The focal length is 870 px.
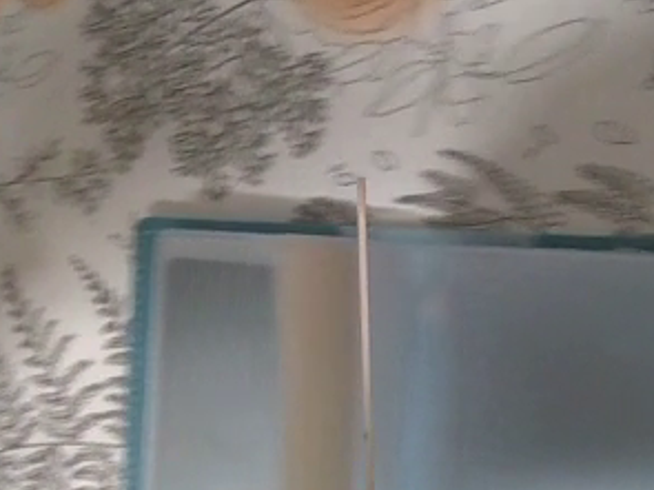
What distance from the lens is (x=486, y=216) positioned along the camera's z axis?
0.548 feet

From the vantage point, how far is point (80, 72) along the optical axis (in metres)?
0.24

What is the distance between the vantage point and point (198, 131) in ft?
0.69

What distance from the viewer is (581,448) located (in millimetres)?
144

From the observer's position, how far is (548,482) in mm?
147

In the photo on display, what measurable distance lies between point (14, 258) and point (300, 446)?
0.11 metres

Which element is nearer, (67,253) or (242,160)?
(242,160)

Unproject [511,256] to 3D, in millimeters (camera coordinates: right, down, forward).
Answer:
(33, 2, 156)

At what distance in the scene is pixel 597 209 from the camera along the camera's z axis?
0.15m

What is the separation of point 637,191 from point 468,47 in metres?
0.04

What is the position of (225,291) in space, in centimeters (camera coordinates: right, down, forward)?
(-2.4, 1.1, 20.5)

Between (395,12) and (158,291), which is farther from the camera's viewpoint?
(158,291)

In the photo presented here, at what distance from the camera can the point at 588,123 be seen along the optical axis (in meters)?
0.16

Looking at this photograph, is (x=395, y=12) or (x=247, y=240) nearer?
(x=395, y=12)

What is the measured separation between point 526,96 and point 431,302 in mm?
43

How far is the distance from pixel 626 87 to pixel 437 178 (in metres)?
0.04

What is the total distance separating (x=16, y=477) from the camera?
0.25m

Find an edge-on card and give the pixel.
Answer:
[362, 373]
